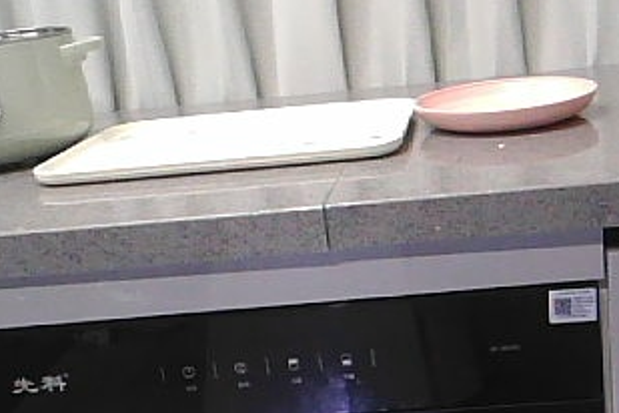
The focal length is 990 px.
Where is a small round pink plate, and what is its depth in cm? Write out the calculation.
Position in the image: (513, 115)
Endpoints: (415, 111), (593, 97)
Apparent span = √((593 − 415)² + (111 − 97)²) = 179 px
True span ≈ 18.4 cm
Distance = focal length × true span / apparent span = 990 × 18.4 / 179 = 101.8 cm
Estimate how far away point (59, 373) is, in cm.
89.6
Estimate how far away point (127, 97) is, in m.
1.47
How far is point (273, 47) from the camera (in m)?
1.42
